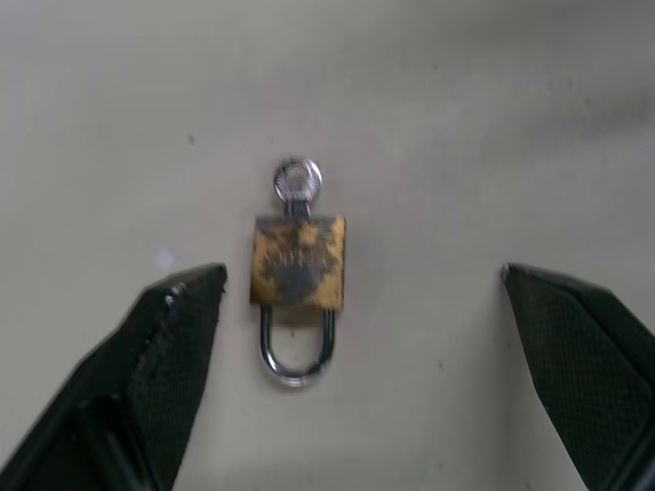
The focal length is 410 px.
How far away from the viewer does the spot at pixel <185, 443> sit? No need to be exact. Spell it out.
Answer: Seventy-six millimetres.
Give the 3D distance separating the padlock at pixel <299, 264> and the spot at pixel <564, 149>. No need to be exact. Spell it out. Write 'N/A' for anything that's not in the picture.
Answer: Seventy-two millimetres.
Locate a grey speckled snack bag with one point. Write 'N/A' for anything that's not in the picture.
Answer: N/A
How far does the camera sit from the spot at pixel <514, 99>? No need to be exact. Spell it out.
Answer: One hundred four millimetres.
